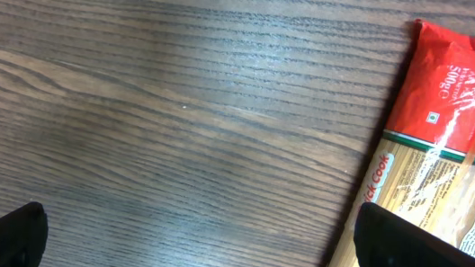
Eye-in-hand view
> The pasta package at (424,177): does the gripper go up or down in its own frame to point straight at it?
down
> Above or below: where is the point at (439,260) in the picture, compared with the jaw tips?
below
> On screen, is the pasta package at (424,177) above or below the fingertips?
above
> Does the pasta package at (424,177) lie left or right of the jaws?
right
